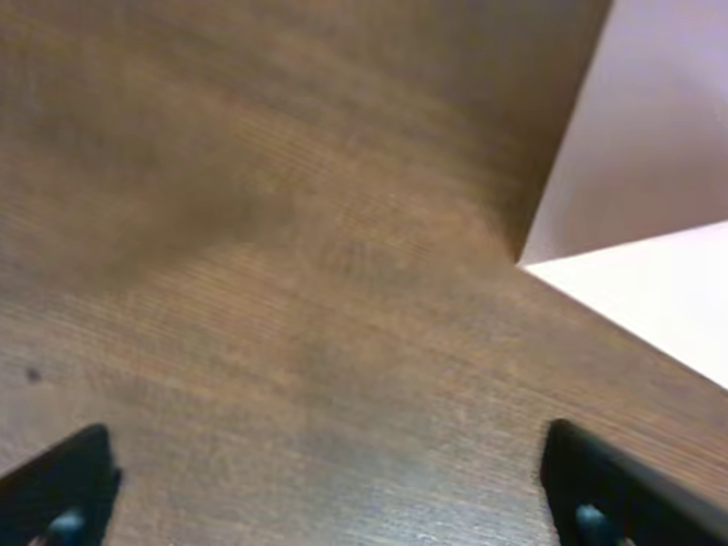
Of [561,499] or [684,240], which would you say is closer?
[561,499]

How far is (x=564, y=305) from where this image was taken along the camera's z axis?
0.205m

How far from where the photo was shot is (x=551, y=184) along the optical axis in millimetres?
208

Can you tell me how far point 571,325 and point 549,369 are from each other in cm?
2.1

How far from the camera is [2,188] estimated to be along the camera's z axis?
0.454 feet

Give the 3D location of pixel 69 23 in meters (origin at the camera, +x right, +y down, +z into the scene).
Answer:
(-0.096, -0.081, 0.153)

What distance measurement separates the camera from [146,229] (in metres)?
0.151

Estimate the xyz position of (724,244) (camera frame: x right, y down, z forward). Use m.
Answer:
(0.095, -0.007, 0.135)

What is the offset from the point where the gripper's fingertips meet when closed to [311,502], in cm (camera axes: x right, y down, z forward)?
(-1.0, 4.0, 6.2)

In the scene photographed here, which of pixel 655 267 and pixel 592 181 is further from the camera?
pixel 592 181

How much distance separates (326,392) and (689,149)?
0.435 ft

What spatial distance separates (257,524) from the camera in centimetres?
15.0

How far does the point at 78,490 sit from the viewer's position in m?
0.079

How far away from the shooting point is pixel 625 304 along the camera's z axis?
19.1cm

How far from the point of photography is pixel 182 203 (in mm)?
157

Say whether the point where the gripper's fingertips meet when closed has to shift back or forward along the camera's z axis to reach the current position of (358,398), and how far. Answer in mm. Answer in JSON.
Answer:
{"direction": "forward", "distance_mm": 73}

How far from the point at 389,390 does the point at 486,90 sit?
0.426ft

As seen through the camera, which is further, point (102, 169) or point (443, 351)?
point (443, 351)

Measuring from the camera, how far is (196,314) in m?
0.153

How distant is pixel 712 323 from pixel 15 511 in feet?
0.669

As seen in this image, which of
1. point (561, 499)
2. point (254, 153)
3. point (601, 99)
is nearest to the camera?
point (561, 499)

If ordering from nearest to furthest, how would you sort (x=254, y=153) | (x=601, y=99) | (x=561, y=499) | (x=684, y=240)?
(x=561, y=499)
(x=684, y=240)
(x=254, y=153)
(x=601, y=99)

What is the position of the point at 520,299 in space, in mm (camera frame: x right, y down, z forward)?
(62, 10, 198)

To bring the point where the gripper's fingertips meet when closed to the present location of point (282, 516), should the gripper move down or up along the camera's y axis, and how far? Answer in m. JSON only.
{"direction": "down", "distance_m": 0.043}

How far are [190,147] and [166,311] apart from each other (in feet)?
0.180

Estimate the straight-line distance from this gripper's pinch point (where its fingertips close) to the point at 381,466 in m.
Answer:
0.080

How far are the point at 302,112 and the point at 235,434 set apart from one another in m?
0.113
